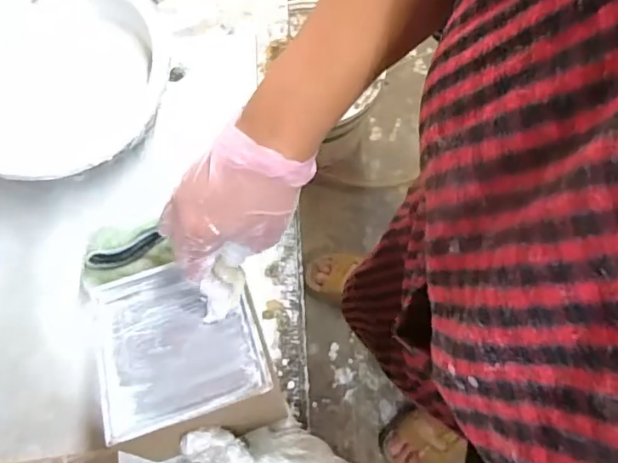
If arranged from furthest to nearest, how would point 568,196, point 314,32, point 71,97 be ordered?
point 71,97
point 314,32
point 568,196

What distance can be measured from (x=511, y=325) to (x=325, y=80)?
0.176 m

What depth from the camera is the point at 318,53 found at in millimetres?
306

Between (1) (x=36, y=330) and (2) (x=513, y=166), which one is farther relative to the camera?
(1) (x=36, y=330)

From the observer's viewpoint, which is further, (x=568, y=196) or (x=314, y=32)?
(x=314, y=32)

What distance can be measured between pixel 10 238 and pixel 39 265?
1.68 inches

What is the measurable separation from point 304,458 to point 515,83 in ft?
1.026

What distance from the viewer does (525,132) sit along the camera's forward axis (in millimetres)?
184

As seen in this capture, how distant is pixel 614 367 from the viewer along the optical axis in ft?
0.550

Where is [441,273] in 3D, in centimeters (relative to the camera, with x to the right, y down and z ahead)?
(5.7, 1.7, 24.2)

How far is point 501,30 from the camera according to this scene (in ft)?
0.633

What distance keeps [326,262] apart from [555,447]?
1.011 meters

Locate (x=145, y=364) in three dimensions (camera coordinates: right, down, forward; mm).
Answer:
(-115, 91, 376)

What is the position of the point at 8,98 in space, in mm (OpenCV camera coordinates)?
(-286, -127, 479)

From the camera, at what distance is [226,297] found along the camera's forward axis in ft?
1.213

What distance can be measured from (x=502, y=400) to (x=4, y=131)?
0.464 m

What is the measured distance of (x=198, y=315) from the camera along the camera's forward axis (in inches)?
15.34

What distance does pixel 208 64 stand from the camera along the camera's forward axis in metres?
0.573

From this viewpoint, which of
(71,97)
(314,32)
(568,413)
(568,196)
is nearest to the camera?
(568,196)

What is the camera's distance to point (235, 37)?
0.582 metres

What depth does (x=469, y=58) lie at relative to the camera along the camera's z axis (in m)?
0.208

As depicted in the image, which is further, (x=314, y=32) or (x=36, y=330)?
(x=36, y=330)

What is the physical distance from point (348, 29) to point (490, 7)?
0.110m
